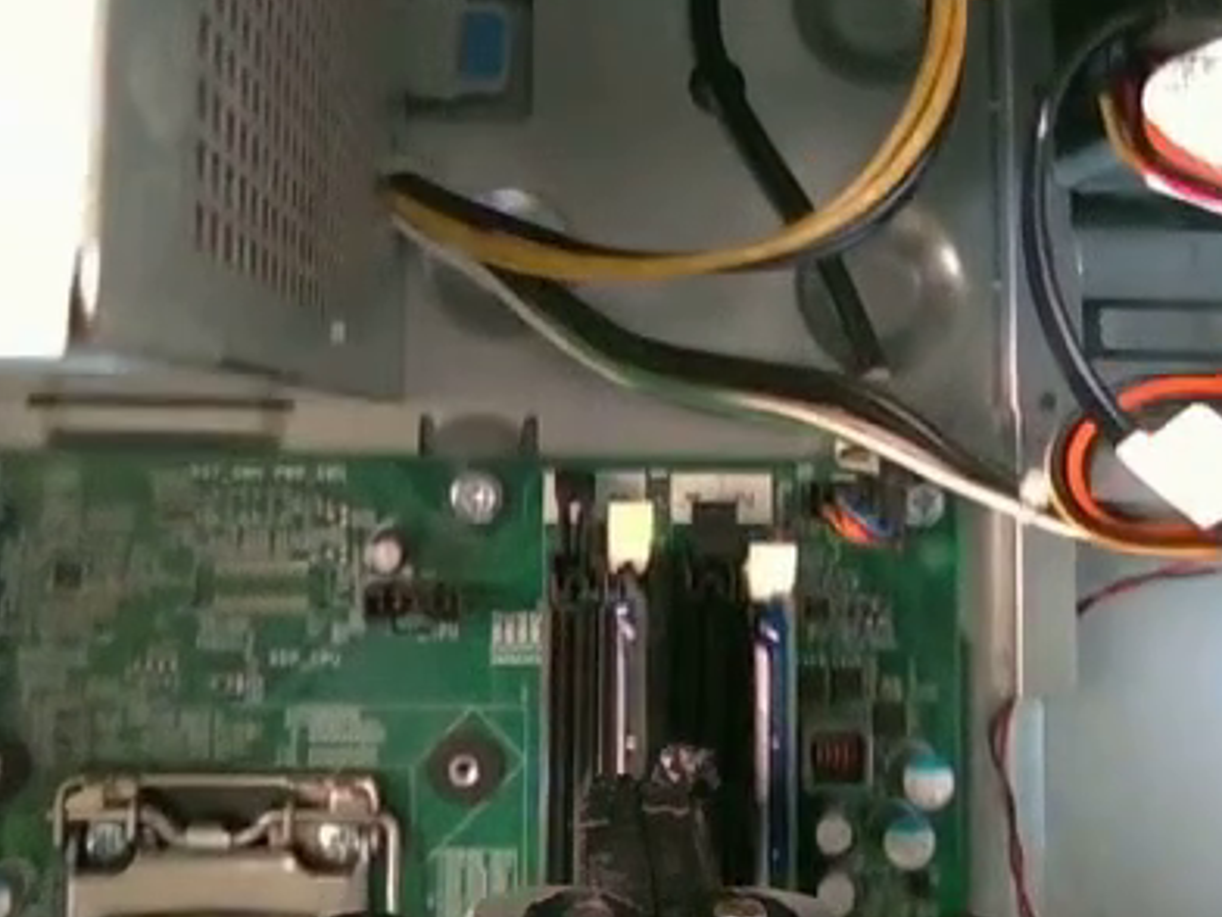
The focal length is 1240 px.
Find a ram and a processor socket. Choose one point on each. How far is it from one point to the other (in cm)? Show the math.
Ram: pixel (777, 706), depth ≈ 17.8 cm
Processor socket: pixel (229, 890), depth ≈ 19.0 cm
Difference in the image plane ≈ 8.9 cm
Depth difference = 19.0 - 17.8 = 1.2 cm
Straight-line distance = sqrt(difference in the image plane^2 + depth difference^2) = sqrt(8.9^2 + 1.2^2) = 9.0 cm
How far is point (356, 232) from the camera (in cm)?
15.6
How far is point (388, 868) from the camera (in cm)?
19.4
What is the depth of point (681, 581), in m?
0.195
